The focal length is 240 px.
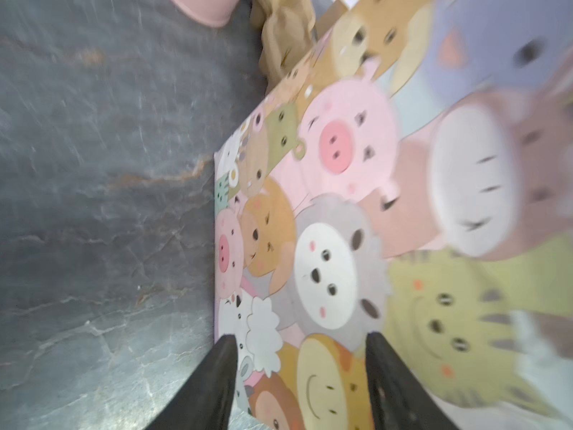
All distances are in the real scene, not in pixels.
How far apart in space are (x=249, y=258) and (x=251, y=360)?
0.207ft

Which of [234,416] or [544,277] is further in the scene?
[234,416]

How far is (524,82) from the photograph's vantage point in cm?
7.5

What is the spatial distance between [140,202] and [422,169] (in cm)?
20.8

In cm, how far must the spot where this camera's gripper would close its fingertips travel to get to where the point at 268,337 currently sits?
6.5

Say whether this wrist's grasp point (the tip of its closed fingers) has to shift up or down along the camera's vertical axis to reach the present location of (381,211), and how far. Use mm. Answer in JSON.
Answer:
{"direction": "up", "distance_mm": 51}

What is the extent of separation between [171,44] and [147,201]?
15.9cm

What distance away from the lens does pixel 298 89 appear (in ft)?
0.49

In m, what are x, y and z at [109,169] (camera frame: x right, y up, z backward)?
(-0.139, 0.034, -0.197)

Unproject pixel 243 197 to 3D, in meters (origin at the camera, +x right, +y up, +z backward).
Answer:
(-0.032, 0.012, -0.187)

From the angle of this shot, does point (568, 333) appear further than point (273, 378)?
No

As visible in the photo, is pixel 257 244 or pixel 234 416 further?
pixel 234 416

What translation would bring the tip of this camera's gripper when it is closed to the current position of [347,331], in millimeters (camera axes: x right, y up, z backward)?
(26, -1, -19)

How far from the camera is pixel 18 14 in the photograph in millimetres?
181

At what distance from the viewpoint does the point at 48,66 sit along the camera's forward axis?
18.6 centimetres

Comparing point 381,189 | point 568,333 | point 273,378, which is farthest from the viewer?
point 273,378

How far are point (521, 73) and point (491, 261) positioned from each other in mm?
58

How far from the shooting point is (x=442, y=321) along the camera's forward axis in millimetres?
87

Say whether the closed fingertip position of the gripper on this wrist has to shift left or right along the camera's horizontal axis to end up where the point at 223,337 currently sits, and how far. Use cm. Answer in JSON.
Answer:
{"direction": "left", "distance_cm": 2.6}

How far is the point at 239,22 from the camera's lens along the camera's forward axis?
32.4cm

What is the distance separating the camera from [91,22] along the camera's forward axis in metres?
0.21

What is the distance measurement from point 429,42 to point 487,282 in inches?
3.49

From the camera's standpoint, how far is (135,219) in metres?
0.20

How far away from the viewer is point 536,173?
7.1 centimetres

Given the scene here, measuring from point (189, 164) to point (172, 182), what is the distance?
0.03 metres

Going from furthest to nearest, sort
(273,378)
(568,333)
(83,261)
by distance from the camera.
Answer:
(83,261) > (273,378) > (568,333)

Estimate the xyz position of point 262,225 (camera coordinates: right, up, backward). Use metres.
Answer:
(-0.016, -0.006, -0.166)
